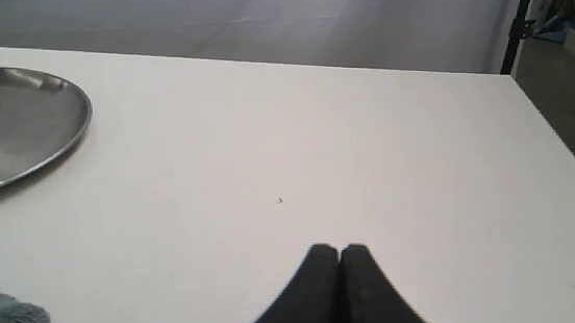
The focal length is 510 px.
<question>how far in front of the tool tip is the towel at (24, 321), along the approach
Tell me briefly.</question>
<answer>It's 13.2 cm.</answer>
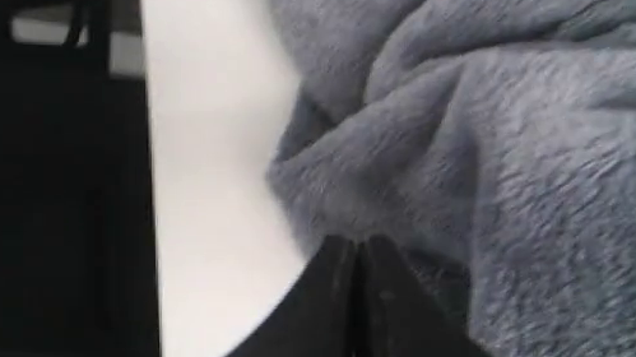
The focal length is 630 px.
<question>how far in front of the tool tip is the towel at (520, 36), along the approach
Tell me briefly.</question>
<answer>It's 10.8 cm.</answer>
